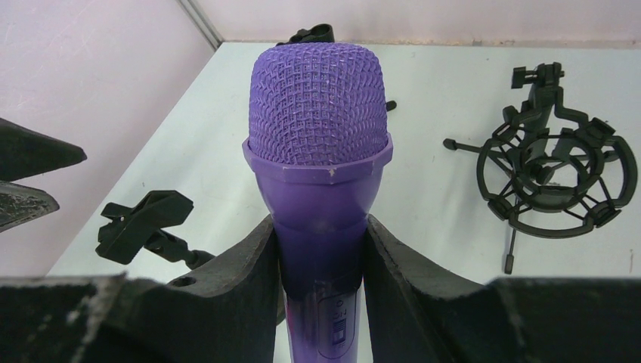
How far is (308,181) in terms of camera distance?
92 millimetres

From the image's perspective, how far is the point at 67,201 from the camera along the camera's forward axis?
688 mm

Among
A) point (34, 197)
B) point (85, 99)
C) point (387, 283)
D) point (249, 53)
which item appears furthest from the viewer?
point (249, 53)

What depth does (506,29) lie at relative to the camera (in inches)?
21.05

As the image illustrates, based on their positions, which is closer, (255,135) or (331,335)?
(255,135)

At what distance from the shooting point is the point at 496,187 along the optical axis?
42.0 centimetres

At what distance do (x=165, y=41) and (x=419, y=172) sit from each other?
699 millimetres

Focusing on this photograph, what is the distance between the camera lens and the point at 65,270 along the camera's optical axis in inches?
24.63

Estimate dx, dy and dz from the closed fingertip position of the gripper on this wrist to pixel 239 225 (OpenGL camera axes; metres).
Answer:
(-0.136, -0.053, -0.384)

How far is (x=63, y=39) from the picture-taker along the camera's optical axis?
2.041 ft

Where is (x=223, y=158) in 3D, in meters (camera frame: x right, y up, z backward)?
(-0.193, 0.047, -0.629)

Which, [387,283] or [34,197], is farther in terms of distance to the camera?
[34,197]

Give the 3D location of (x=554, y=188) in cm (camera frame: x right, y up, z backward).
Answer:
(16.2, -0.4, -22.5)

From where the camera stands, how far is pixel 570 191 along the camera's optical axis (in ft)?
0.704

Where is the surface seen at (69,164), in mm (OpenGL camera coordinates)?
(-230, 17, -293)

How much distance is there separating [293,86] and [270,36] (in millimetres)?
781

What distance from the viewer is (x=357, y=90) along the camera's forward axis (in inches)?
3.55

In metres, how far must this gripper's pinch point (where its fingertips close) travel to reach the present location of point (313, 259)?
0.039

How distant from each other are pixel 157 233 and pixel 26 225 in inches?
22.24

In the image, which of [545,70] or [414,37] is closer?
[545,70]

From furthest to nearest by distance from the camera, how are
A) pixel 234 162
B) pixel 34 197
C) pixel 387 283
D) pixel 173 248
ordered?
pixel 234 162
pixel 173 248
pixel 34 197
pixel 387 283

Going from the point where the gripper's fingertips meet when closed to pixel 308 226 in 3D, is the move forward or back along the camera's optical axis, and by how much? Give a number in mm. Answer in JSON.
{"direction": "back", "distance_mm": 46}

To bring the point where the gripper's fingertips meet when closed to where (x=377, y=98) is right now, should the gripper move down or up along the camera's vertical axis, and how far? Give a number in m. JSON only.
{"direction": "up", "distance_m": 0.042}

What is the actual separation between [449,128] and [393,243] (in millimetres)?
433

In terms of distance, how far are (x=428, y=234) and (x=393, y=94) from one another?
10.35 inches

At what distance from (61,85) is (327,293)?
767 mm

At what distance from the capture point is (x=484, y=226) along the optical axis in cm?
40.1
